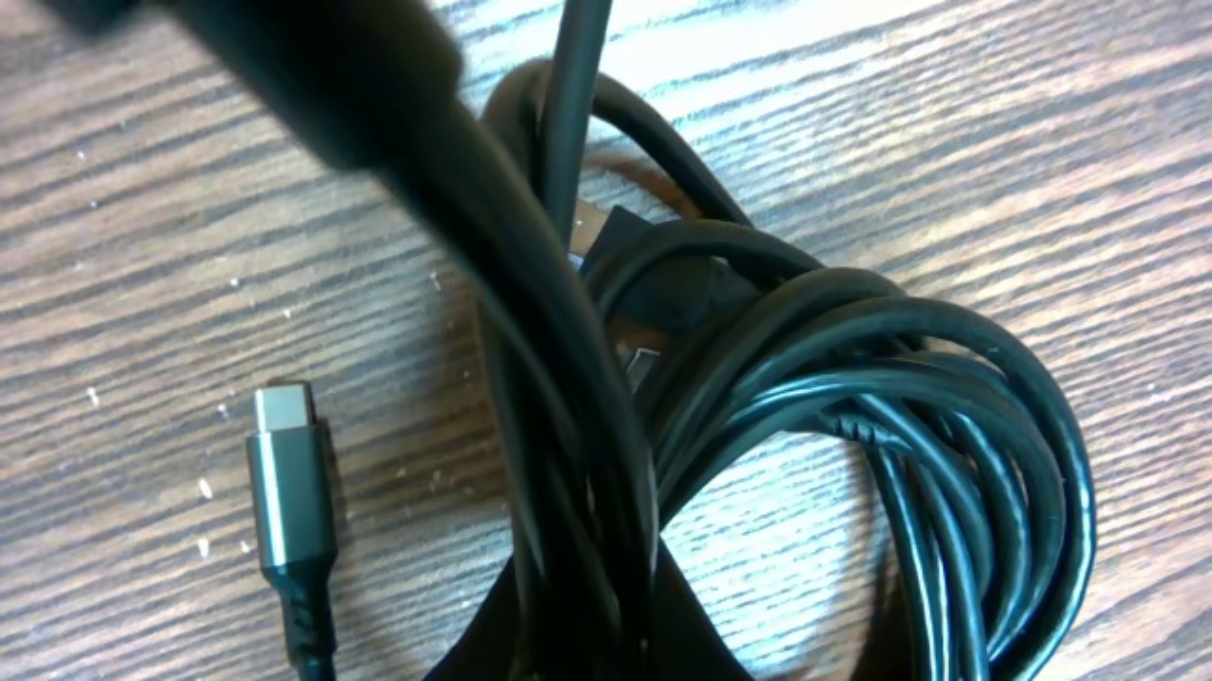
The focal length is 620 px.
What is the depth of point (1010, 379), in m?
0.100
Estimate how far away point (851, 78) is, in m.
0.100
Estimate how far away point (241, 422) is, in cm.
10.3
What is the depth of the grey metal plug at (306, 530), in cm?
9.9
